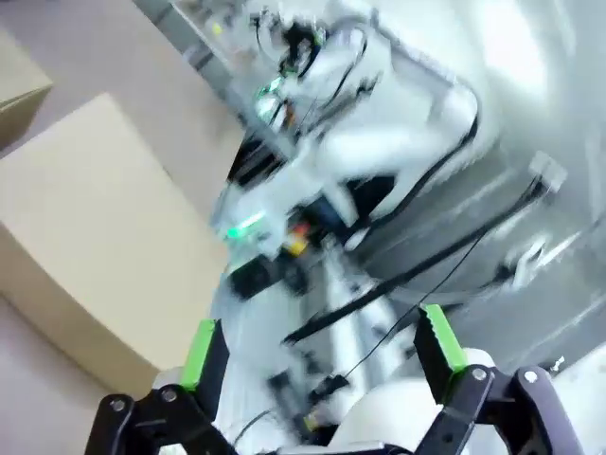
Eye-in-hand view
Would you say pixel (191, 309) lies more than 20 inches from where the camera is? no
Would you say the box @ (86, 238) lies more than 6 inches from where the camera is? yes
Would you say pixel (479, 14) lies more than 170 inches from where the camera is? no
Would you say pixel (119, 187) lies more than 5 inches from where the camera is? yes
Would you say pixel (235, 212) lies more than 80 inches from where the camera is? no
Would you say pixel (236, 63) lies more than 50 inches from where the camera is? yes
